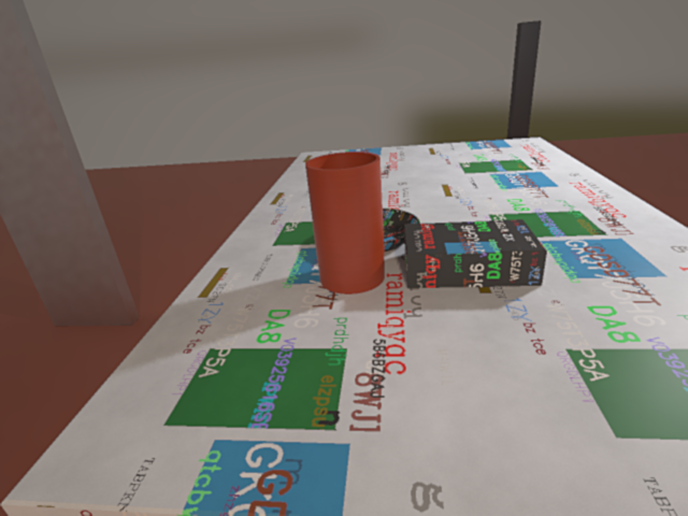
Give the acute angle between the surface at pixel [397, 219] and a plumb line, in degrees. 41
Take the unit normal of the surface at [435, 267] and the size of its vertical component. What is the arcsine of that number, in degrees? 0
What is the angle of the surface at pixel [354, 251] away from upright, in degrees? 0
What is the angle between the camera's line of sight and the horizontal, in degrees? 26
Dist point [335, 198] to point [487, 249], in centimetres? 15.9
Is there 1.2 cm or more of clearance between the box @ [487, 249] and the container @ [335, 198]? Yep.
